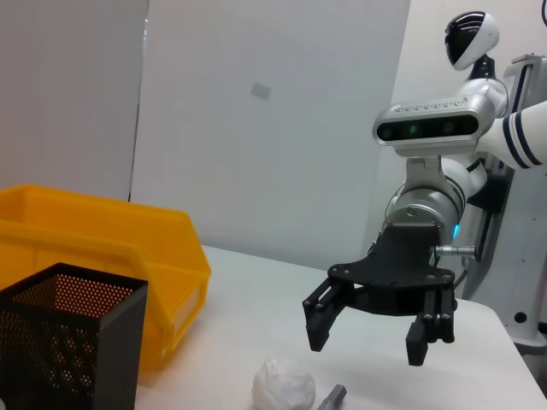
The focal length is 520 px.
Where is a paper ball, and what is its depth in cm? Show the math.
Location: (285, 385)
Edges: (253, 383), (314, 383)
Span in pixels = 314 − 253 = 61 px
Physical span ≈ 5.0 cm
Distance = focal length × physical span / span in pixels = 520 × 5.0 / 61 = 42.6 cm
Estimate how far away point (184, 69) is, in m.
0.824
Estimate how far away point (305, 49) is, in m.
0.798
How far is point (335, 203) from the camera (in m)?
0.837
